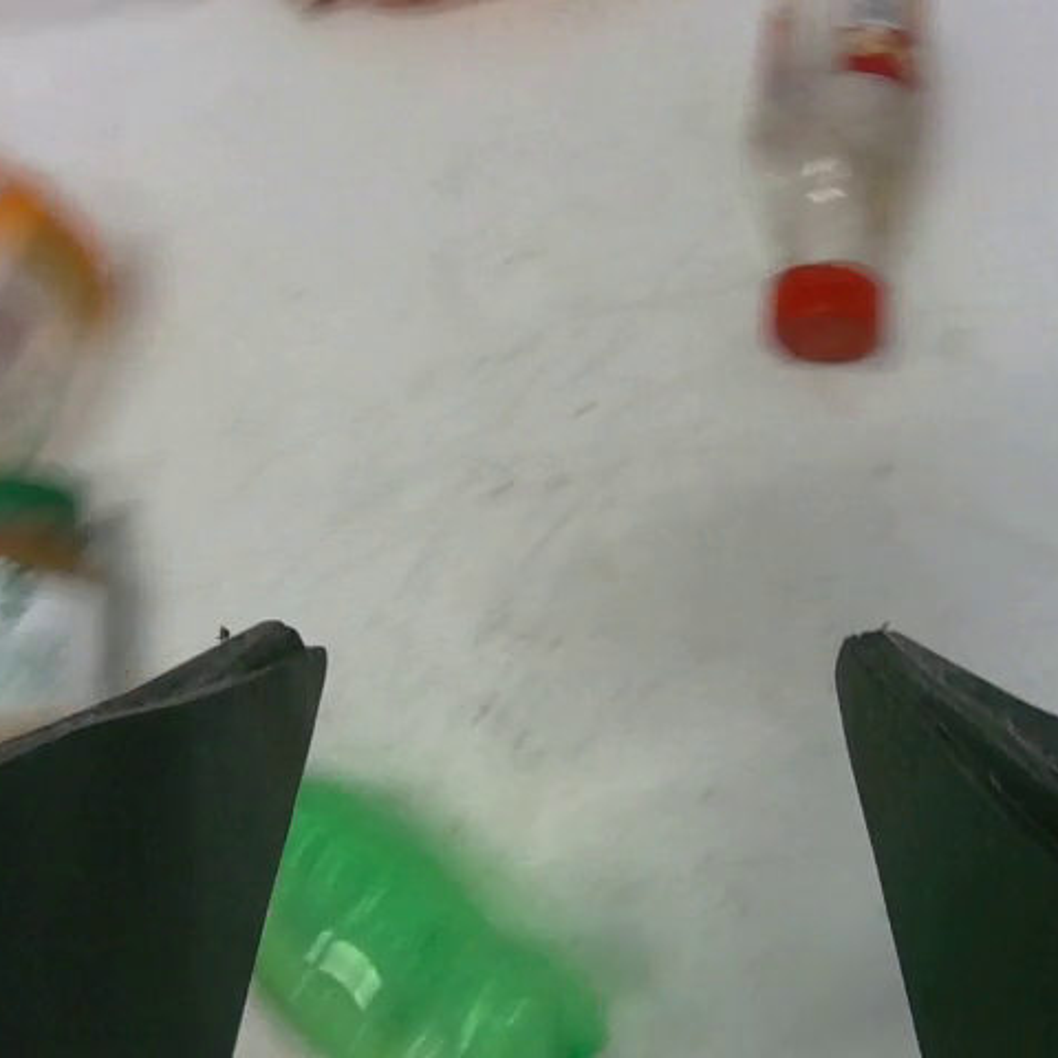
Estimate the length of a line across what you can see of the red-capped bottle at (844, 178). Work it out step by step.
True size: about 5.2 cm
Edges: (760, 168), (902, 185)
Size in pixels = sqrt((902 - 760)^2 + (185 - 168)^2) = 143 px
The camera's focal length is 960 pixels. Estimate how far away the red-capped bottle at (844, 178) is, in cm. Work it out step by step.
Depth = focal length * true size / size in pixels = 960 * 5.2 / 143 = 34.9 cm
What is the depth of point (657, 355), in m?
0.352
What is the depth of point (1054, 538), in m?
0.307
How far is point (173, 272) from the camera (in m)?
0.401
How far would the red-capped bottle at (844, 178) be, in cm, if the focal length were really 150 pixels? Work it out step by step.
Depth = focal length * true size / size in pixels = 150 * 5.2 / 143 = 5.5 cm
